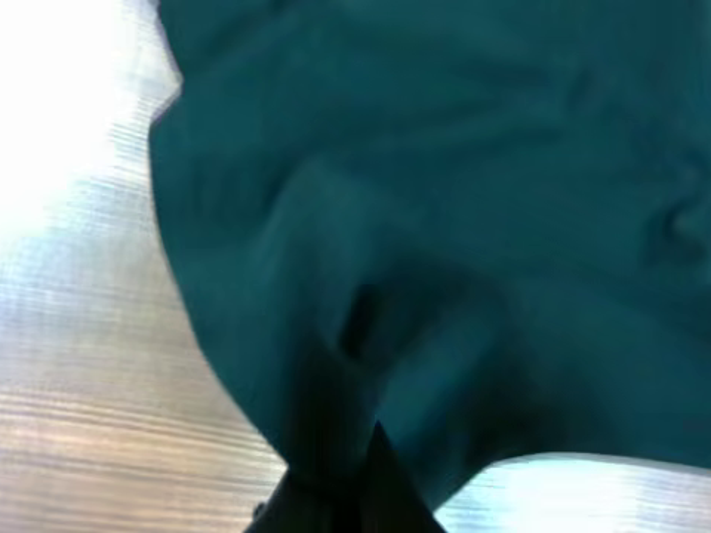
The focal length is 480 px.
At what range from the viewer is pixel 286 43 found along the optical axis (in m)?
0.254

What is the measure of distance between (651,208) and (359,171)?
227 mm

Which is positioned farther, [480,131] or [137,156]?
[480,131]

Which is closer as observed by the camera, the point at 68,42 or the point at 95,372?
the point at 68,42

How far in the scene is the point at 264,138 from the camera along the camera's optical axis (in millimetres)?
254

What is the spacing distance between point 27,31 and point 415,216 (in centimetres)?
21.6

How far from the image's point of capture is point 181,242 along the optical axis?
0.250 metres

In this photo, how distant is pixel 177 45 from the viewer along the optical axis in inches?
9.60

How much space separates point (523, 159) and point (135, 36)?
0.234 metres

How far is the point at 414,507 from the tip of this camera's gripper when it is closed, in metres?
0.036

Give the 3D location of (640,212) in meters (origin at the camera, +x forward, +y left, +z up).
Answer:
(0.346, -0.206, 0.039)

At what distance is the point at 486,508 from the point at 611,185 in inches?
9.87

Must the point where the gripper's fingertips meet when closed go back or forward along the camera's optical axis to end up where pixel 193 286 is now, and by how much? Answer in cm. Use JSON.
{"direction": "forward", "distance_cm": 15.8}

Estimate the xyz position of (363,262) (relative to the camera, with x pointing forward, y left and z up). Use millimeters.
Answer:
(276, -5, 2)

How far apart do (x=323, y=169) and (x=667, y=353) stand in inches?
11.18

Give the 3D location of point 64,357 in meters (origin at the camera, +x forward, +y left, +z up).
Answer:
(0.249, 0.153, -0.048)

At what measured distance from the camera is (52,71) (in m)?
0.228

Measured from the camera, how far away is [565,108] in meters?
0.314

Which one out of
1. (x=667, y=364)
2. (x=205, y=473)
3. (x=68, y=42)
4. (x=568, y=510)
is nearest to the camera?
(x=68, y=42)

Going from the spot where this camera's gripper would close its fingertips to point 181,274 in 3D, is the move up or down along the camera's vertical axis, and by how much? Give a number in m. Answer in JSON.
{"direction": "up", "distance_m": 0.030}

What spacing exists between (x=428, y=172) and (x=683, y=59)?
0.720 feet

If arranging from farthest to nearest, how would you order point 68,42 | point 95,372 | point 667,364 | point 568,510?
point 568,510 → point 667,364 → point 95,372 → point 68,42

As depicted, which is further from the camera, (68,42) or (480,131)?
(480,131)

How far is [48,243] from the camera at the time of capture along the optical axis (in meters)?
0.239

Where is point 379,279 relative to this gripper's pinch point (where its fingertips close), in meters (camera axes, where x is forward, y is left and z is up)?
(0.186, -0.016, 0.027)

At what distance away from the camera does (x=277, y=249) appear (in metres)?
0.257

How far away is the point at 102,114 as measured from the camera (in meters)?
0.238
